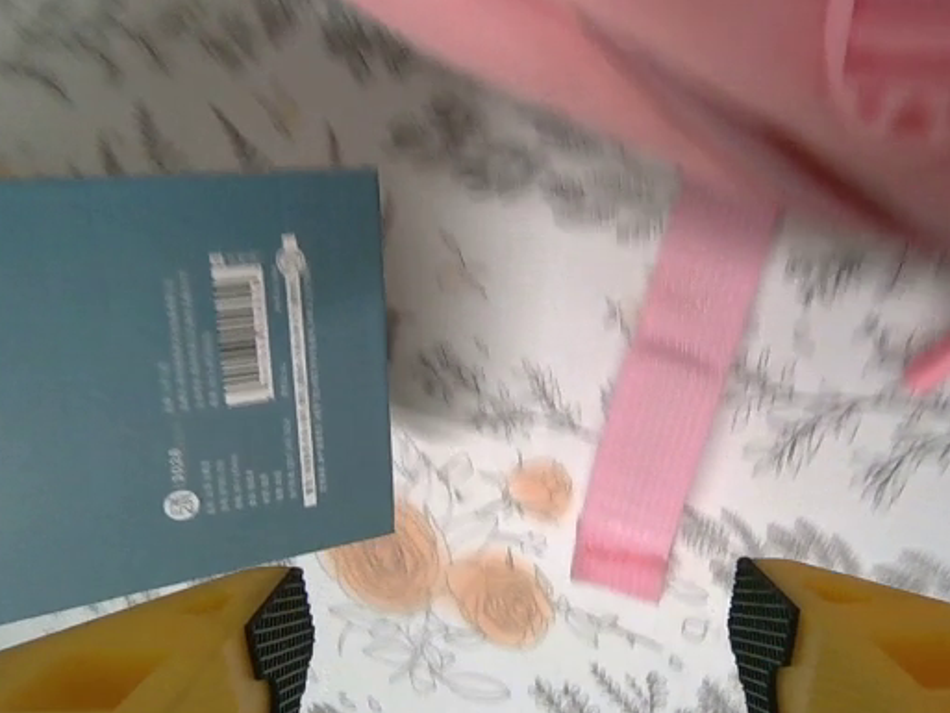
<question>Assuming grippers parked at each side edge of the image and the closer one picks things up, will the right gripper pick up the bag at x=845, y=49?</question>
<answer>Yes.</answer>
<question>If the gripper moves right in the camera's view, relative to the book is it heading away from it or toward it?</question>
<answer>Away from it.</answer>
